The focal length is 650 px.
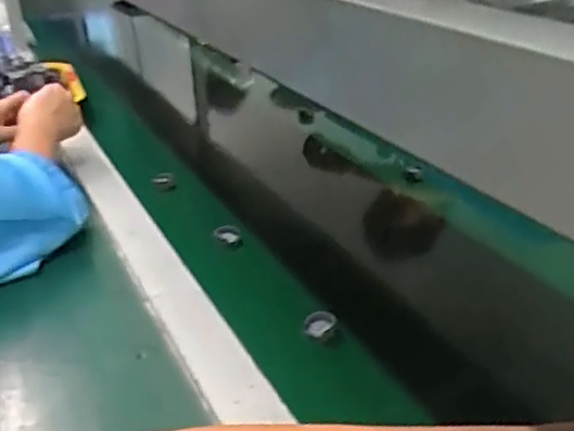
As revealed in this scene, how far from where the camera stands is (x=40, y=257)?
0.687 meters

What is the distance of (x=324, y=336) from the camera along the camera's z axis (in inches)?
22.95

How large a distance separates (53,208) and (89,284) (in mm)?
93

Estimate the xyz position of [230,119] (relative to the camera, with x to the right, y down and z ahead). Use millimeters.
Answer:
(-253, -430, 2946)

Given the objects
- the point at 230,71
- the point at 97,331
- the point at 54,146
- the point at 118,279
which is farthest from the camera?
the point at 230,71

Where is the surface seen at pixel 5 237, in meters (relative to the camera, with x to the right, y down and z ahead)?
(-0.280, 0.022, 0.664)

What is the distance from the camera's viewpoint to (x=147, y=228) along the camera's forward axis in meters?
0.782

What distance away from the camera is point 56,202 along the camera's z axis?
2.350 ft

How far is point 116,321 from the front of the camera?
2.048 ft

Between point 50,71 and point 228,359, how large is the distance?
3.211 feet

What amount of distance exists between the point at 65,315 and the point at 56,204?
0.133m

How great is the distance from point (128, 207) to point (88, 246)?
12.7 centimetres

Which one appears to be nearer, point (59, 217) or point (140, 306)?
point (140, 306)

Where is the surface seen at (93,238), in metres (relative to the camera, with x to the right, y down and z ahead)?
(-0.215, 0.025, 0.739)

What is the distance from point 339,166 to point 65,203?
58.5cm

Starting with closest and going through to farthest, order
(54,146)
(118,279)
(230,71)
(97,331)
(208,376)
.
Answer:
(208,376) → (97,331) → (118,279) → (54,146) → (230,71)

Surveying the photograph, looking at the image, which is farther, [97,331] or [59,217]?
[59,217]

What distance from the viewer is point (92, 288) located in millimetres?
676

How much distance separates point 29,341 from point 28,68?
2.975 ft

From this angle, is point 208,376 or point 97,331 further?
point 97,331

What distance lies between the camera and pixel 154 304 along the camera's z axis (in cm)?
63.0

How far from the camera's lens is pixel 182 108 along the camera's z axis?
283.0 cm

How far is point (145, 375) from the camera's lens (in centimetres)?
57.9
